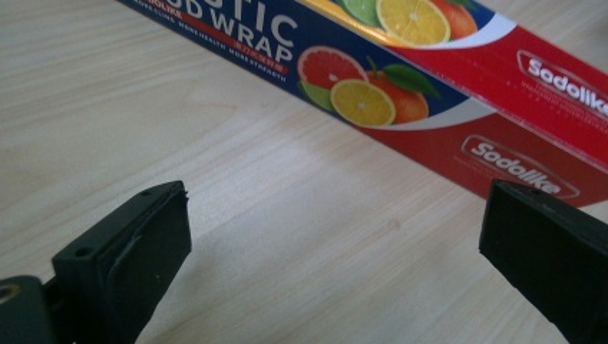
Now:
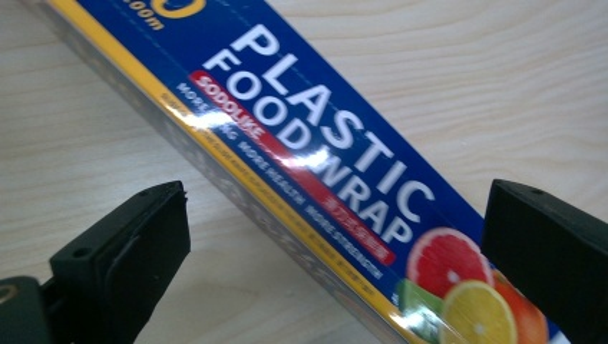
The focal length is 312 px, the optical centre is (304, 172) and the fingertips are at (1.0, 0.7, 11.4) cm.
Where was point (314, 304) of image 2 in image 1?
[289, 110]
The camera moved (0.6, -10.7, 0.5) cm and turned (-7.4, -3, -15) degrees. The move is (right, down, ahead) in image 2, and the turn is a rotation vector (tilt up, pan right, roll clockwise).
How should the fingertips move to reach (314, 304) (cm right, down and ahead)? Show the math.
In image 1: (289, 110)
Lens distortion: small
With the camera's turn undone = (289, 110) rotated by (7.4, 3, 15) degrees = (327, 68)
Shift in y = 68 − 304 = -236 px
Pixels from centre = 68 − 172 = -104 px
Depth = (focal length × move down − pixels from centre × move ahead) / shift = (312 × (-10.7) − (-104) × 0.5) / (-236) = (-3338.4 − (-52)) / (-236) = -3286.4 / (-236) = 13.9 cm
Right of the camera = (x − centre x) × depth / focal length = (314 − 304) × 13.9 / 312 = 0.4 cm
Down from the camera = (y − centre y) × depth / focal length = (304 − 172) × 13.9 / 312 = 5.9 cm
From the fingertips = (right, down, depth) − fingertips = (0.4, 5.9, 13.9) − (1.0, 0.7, 11.4) = (-0.6, 5.2, 2.5) cm
Would closing now pinch that exact spot? no
